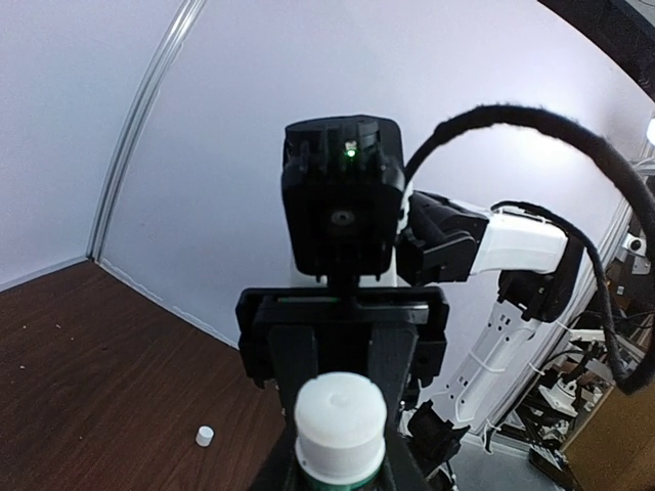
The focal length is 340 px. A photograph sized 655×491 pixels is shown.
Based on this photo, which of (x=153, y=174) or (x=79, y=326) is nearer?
(x=79, y=326)

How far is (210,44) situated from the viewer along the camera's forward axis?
1.934ft

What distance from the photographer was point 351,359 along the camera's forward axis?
0.153 m

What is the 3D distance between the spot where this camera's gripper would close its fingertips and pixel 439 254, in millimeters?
163

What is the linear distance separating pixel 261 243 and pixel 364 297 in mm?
520

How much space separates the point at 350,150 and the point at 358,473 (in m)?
0.088

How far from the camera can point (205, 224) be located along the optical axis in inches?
25.96

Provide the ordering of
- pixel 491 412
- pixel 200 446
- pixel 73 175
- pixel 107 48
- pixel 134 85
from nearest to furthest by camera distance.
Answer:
pixel 200 446, pixel 107 48, pixel 73 175, pixel 134 85, pixel 491 412

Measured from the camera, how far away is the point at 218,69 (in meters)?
0.599

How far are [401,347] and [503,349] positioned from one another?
350 mm

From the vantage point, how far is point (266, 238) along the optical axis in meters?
0.656

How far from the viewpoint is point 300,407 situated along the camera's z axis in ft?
0.199

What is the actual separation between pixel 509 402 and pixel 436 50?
2.531 feet

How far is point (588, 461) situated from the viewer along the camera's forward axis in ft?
6.179

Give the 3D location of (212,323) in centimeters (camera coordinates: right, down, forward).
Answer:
(-26.8, 14.6, 70.0)

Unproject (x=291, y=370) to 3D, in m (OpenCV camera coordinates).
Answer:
(-0.018, 0.045, 0.129)

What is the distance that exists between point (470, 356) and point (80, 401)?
1.746ft

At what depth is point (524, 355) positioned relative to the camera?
667 mm

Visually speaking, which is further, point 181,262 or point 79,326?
point 181,262

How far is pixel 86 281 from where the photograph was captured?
1.821 feet

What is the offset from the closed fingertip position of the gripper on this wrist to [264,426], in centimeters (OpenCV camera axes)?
(-11.3, 21.0, 38.9)

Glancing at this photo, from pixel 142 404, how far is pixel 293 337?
39.6 centimetres

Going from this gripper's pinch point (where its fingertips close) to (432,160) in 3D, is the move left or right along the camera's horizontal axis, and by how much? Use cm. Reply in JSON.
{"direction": "right", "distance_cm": 17.6}

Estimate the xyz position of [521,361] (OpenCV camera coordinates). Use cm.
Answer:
(41.2, 23.6, 67.1)

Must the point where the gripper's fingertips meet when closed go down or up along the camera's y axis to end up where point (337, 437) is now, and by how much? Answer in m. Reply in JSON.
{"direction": "up", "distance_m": 0.021}

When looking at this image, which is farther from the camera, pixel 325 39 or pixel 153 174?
pixel 153 174

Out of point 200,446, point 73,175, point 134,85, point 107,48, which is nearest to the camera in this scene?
point 200,446
